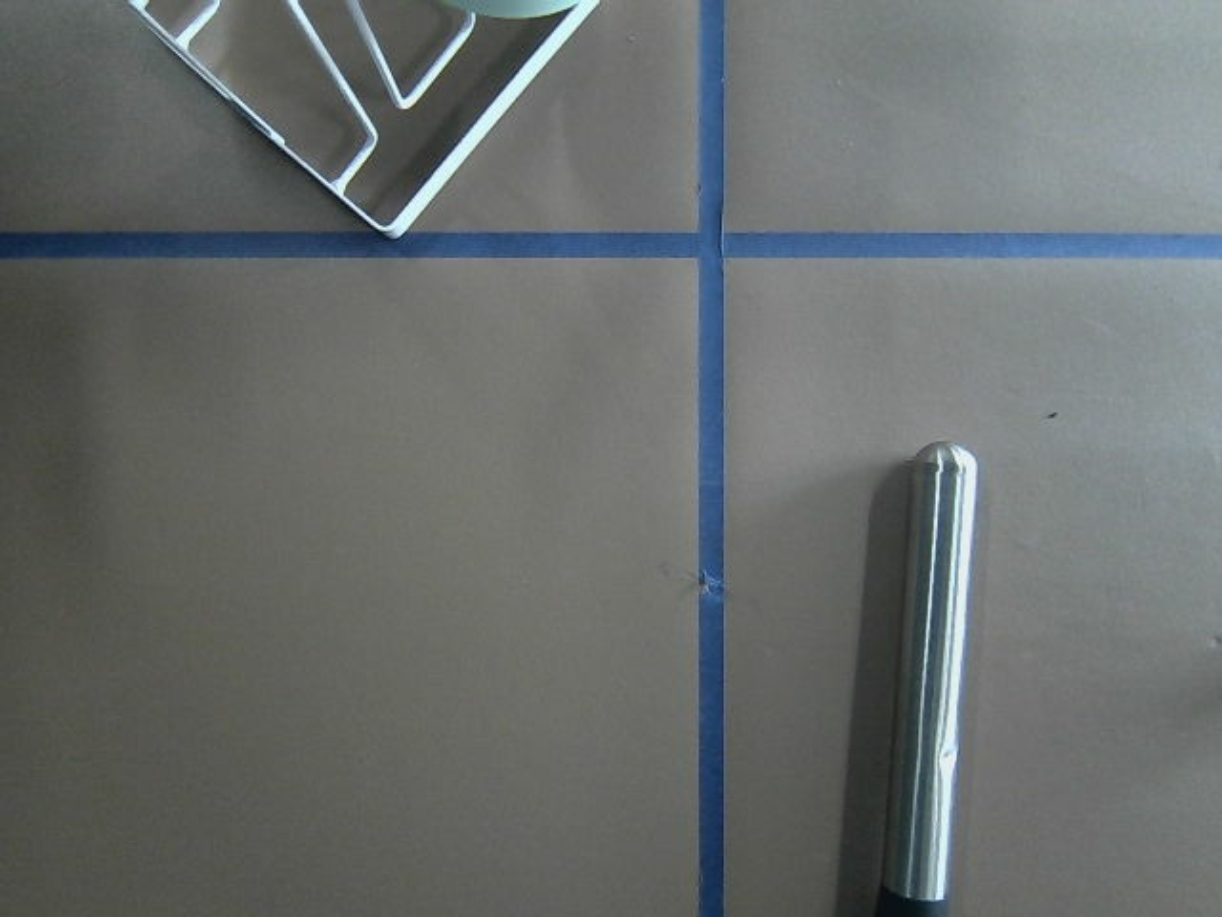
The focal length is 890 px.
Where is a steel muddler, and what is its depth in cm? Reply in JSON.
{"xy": [927, 688], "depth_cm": 33.7}
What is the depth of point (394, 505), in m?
0.34
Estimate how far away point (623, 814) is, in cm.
35.1
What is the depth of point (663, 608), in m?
0.35
